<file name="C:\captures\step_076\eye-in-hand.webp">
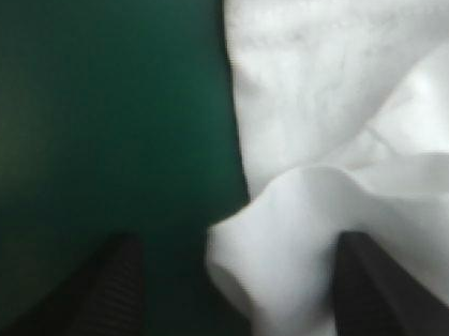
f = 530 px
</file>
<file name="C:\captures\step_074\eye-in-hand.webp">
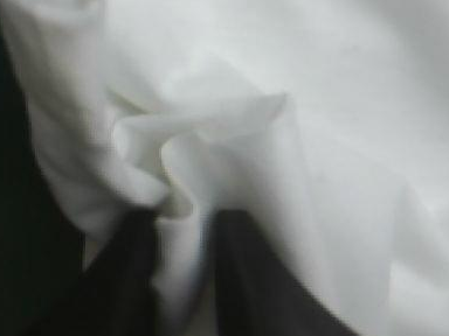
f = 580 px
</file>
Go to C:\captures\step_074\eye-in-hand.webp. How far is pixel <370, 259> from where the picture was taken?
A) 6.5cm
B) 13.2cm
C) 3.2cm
B
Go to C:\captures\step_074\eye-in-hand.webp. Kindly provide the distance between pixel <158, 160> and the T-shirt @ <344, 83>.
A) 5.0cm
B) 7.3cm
A
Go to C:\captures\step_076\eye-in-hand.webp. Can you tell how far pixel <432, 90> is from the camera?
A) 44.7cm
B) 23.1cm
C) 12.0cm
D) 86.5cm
C
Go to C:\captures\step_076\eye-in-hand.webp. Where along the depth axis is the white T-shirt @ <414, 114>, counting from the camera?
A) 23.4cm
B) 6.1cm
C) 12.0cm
C
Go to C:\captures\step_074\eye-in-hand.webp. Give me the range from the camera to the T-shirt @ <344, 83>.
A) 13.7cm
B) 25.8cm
A
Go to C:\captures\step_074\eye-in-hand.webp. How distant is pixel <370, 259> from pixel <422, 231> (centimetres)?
2.1cm
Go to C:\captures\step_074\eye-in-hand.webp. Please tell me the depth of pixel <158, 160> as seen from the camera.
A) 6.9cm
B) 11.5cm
B
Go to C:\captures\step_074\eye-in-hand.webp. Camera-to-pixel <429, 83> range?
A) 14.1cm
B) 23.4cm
A
